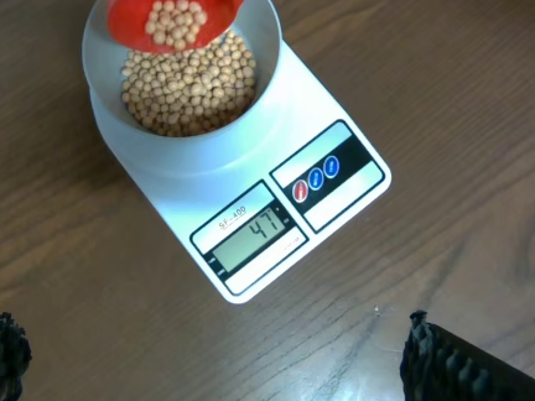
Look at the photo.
Input: After a 30 centimetres push forward along its pointing axis, is the end effector still shy of the red scoop?
Output: No
Input: Operator here: in the gripper camera, should I jog up or down to aim at the red scoop?
Output: up
Input: Is the red scoop to the gripper's left or to its right?
Output: left
Input: Euclidean distance, fingertips → the scale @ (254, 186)? Use centimetres.
Output: 19.9
Input: Ignoring left-right and up-down, how far ahead of the fingers along the gripper's axis is the display? Use centimetres.
Output: 17.8
